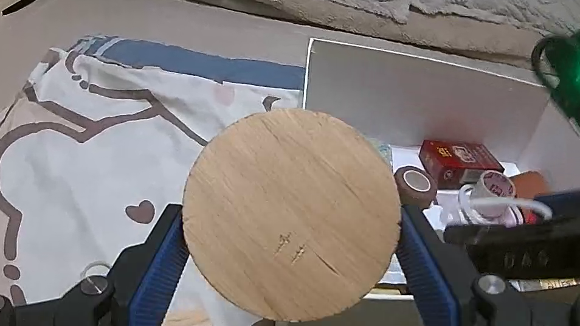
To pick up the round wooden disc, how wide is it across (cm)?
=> 6.2
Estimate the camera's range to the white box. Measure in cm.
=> 38.1
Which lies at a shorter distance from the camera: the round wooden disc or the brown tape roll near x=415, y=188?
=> round wooden disc
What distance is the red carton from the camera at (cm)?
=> 35.6
